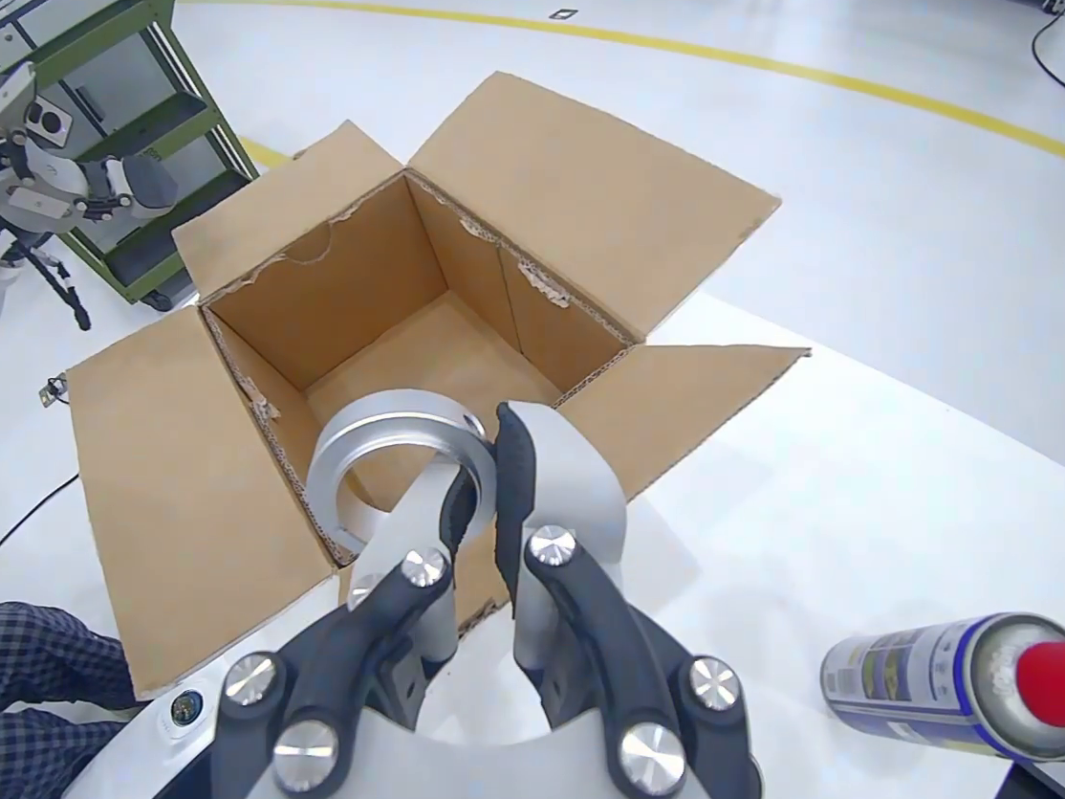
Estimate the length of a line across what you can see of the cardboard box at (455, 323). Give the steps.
Physical size ≈ 50.7 cm
Endpoints: (82, 475), (769, 196)
Apparent size = √((769 − 82)² + (475 − 196)²) = 741 px
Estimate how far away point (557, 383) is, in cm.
45.4
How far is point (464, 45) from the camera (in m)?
2.247
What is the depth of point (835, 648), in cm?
32.0
